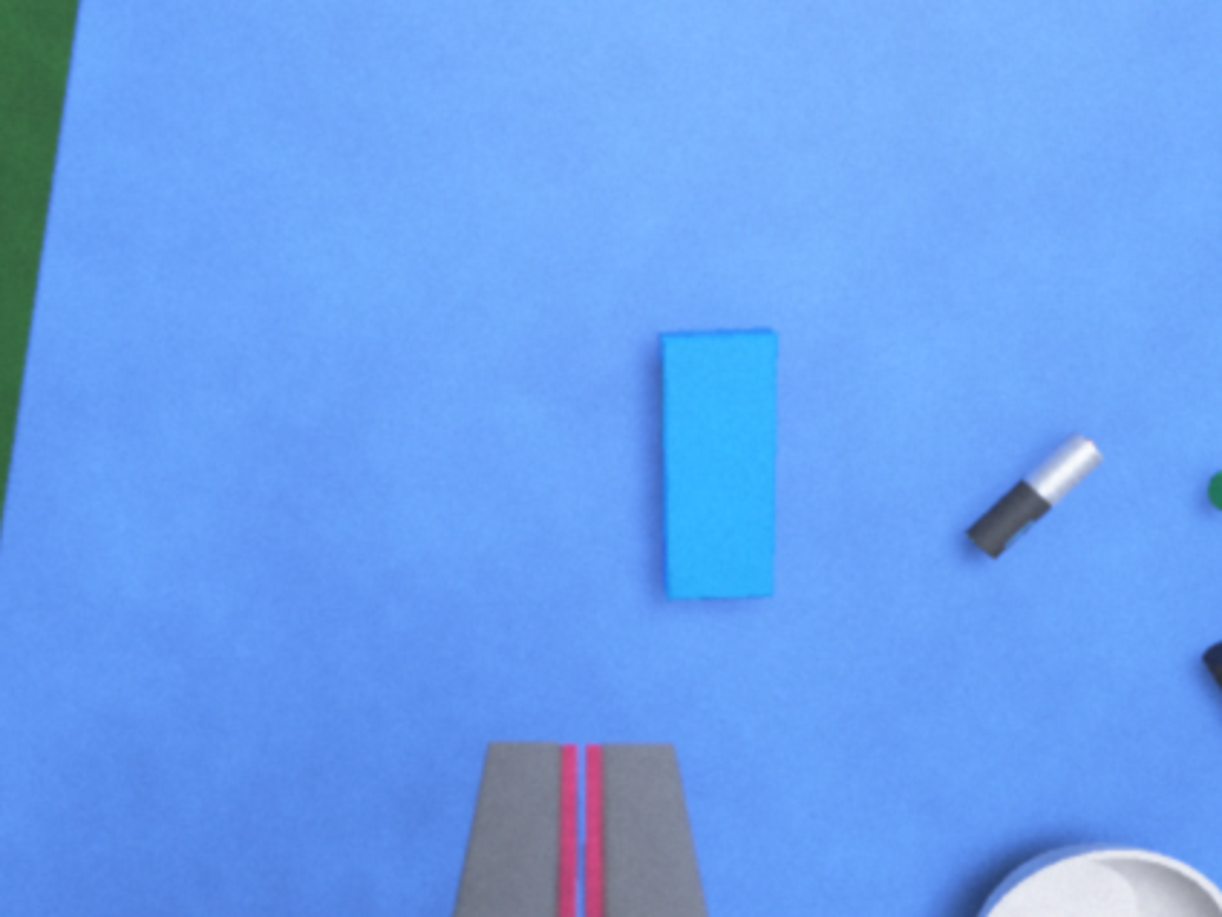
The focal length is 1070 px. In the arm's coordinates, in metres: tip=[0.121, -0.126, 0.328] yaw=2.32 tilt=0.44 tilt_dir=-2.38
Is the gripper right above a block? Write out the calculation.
Block: at (719, 462)
Spot straight below the gripper: (587, 389)
Offset right in the image ~ 0.045 m
Offset up in the image ~ -0.021 m
Image right, in the arm's axes = (cos(yaw), sin(yaw)) = (cos(2.32), sin(2.32)) = (-0.681, 0.732)
Image up, in the arm's axes = (-sin(yaw), cos(yaw)) = (-0.732, -0.681)
Move = offset right * image right + offset up * image up = 0.045 * (-0.681, 0.732) + (-0.021) * (-0.732, -0.681) = (-0.015, 0.047) m
Target = tip + move = (0.121, -0.126) + (-0.015, 0.047) = (0.106, -0.079) m
Distance to move = sqrt((-0.015)**2 + 0.047**2) = 0.049 m
Lined up (within 0.02 m)? 0.049 >= 0.02, so no
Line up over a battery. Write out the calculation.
Battery: at (1036, 494)
Spot straight below the gripper: (587, 389)
Offset right in the image ~ 0.153 m
Offset up in the image ~ -0.033 m
Image right, in the arm's axes = (cos(yaw), sin(yaw)) = (cos(2.32), sin(2.32)) = (-0.681, 0.732)
Image up, in the arm's axes = (-sin(yaw), cos(yaw)) = (-0.732, -0.681)
Move = offset right * image right + offset up * image up = 0.153 * (-0.681, 0.732) + (-0.033) * (-0.732, -0.681) = (-0.080, 0.134) m
Target = tip + move = (0.121, -0.126) + (-0.080, 0.134) = (0.041, 0.008) m
Distance to move = sqrt((-0.080)**2 + 0.134**2) = 0.156 m
Lined up already (within 0.02 m)? 0.156 >= 0.02, so no
